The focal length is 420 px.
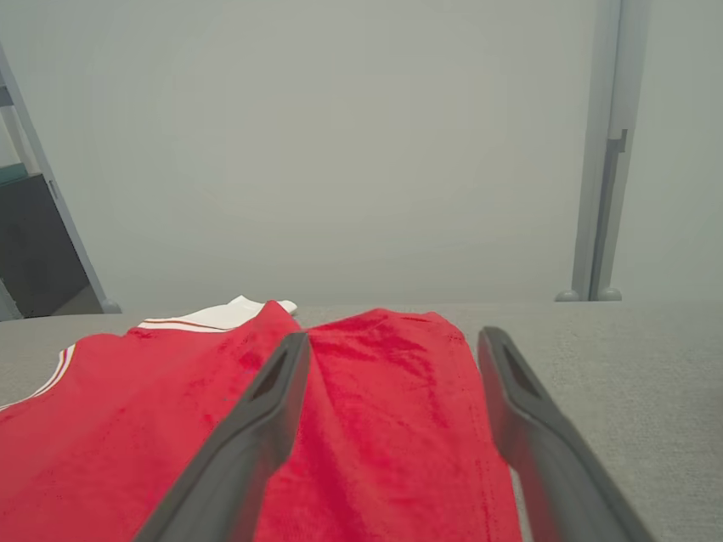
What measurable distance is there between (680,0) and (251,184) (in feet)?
2.234

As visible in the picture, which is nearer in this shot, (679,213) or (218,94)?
(679,213)

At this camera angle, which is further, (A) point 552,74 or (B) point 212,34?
(B) point 212,34

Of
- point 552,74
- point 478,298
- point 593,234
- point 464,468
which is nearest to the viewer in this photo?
point 464,468

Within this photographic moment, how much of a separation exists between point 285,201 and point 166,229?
257 millimetres

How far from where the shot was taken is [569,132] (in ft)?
2.041

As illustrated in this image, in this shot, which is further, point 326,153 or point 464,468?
point 326,153

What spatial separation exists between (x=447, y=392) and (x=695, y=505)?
0.496 feet

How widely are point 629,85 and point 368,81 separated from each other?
1.229 feet

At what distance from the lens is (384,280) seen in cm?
77.9

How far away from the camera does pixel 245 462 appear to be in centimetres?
7.1

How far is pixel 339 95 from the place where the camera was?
26.61 inches

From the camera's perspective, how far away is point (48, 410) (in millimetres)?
333

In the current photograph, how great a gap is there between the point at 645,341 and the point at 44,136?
1001 millimetres

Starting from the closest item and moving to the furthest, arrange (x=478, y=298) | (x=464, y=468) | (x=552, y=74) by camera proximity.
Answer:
(x=464, y=468) < (x=552, y=74) < (x=478, y=298)

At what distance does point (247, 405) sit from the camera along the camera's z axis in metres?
0.083

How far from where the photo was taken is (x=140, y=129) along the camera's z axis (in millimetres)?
768

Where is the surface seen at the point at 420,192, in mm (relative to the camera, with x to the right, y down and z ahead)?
(97, -129, 705)

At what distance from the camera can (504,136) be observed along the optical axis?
2.114 ft

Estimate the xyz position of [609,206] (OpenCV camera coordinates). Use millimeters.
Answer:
(391, -101, 645)

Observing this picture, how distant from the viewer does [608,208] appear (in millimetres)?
646

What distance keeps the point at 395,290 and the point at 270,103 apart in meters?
0.376

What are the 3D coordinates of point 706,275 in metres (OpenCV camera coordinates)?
(0.568, 0.006, 0.648)
